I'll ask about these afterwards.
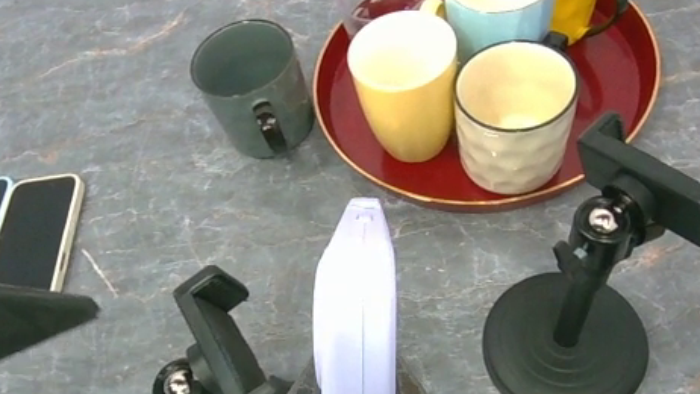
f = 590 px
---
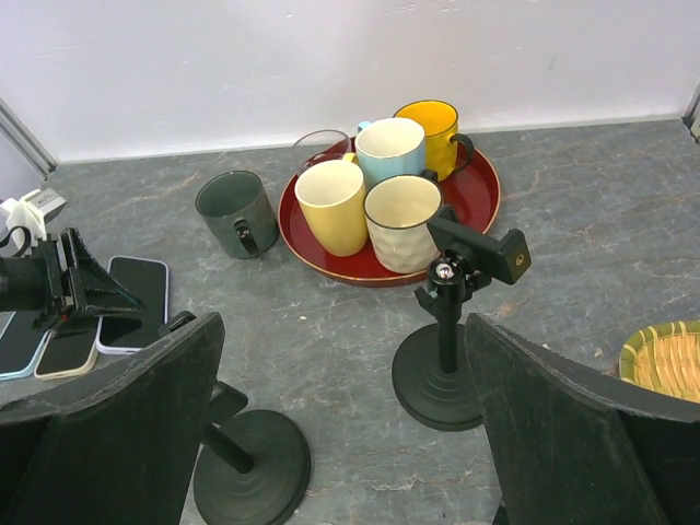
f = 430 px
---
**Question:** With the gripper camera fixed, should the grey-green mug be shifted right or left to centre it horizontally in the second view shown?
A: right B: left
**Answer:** A

